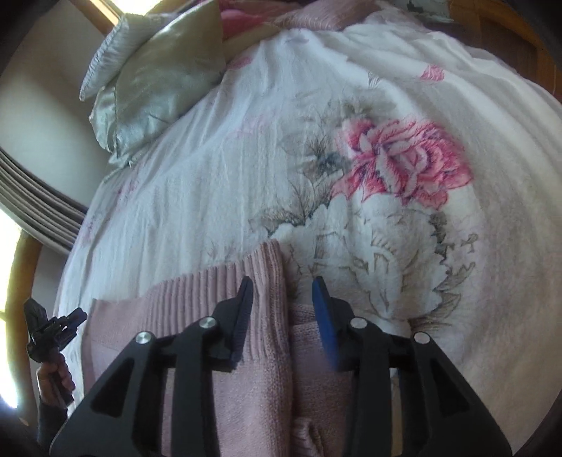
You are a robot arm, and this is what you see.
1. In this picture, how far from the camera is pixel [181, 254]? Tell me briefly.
From the viewpoint of this photo, pixel [181, 254] is 22 cm away.
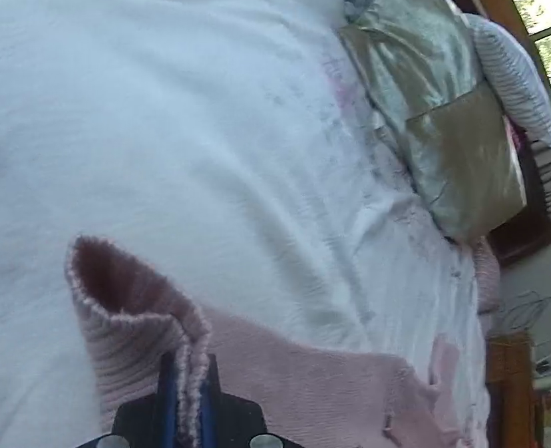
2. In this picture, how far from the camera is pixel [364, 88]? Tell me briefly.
From the viewpoint of this photo, pixel [364, 88] is 89 cm away.
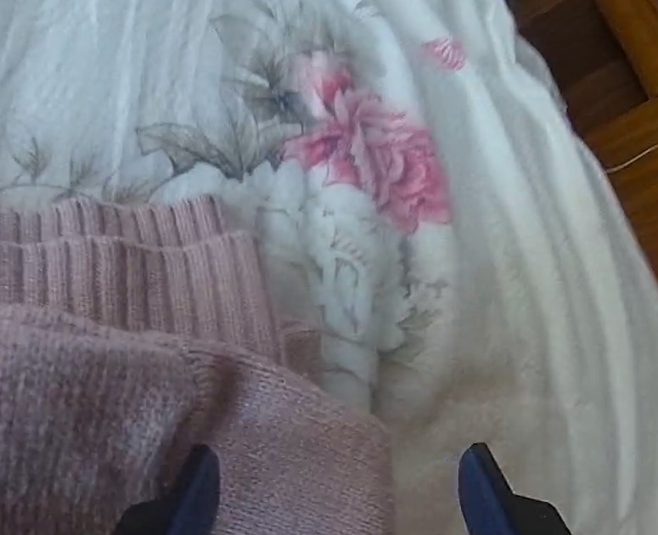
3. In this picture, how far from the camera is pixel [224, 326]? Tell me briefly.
From the viewpoint of this photo, pixel [224, 326] is 18 cm away.
